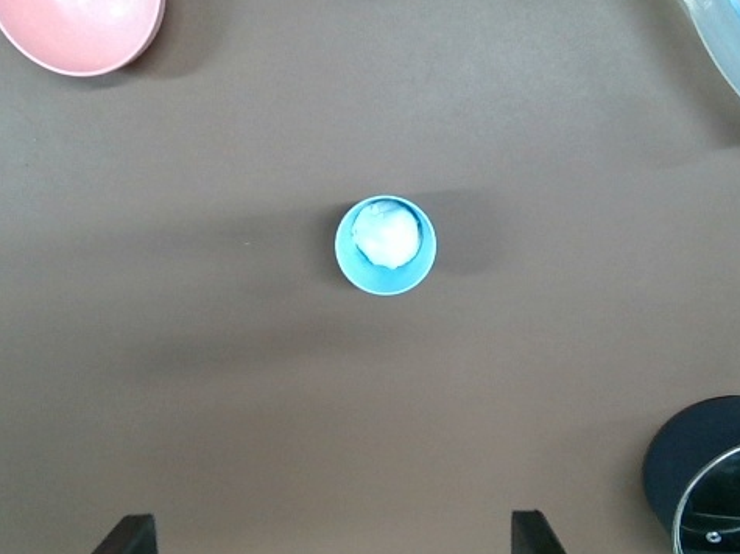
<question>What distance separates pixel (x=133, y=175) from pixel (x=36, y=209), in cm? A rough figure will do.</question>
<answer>10</answer>
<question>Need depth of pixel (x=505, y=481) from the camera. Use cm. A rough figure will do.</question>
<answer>58</answer>
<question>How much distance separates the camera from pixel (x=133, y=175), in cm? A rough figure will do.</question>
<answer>54</answer>
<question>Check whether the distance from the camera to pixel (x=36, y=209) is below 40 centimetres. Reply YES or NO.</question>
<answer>NO.</answer>
